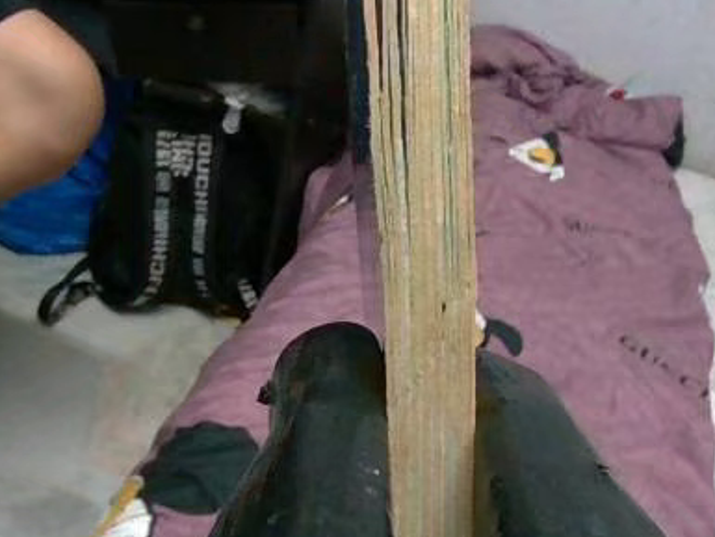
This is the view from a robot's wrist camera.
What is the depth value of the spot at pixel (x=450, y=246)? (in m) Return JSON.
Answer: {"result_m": 0.076}
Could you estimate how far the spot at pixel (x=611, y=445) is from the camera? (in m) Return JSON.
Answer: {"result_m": 0.596}
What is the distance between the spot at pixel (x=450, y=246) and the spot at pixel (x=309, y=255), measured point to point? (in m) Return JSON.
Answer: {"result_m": 0.713}
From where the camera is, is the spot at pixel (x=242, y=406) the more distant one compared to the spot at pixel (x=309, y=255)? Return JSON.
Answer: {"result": false}
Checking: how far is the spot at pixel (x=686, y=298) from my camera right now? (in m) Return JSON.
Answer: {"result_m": 0.837}
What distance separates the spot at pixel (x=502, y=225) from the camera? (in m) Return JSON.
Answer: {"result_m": 0.892}
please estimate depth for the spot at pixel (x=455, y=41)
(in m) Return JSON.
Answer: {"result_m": 0.081}
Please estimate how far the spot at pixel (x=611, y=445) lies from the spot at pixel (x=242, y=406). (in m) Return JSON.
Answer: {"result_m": 0.297}
